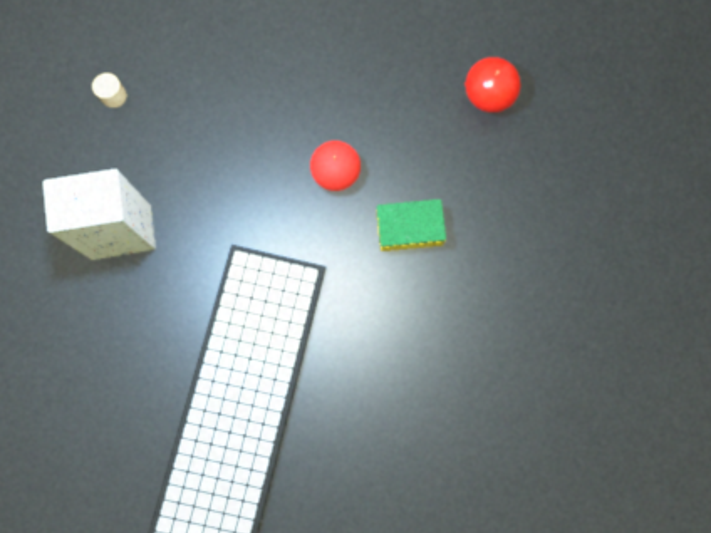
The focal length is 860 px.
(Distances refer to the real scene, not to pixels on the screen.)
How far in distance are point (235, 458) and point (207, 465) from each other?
0.036 m

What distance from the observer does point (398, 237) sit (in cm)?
114.1

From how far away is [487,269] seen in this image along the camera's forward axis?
3.840 ft

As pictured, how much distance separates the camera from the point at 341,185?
1149 mm

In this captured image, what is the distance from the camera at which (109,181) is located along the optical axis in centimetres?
102.6

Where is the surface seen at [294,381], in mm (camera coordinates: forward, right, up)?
(1132, -78, -147)

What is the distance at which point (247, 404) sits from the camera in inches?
44.37

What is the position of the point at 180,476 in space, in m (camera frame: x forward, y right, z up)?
(1.109, -0.216, -0.260)

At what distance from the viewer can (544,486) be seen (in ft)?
3.662

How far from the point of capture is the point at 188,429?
3.672ft

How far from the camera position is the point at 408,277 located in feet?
3.837

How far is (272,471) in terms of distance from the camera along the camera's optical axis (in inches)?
43.78

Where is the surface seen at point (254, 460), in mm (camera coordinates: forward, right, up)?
(1114, -126, -243)
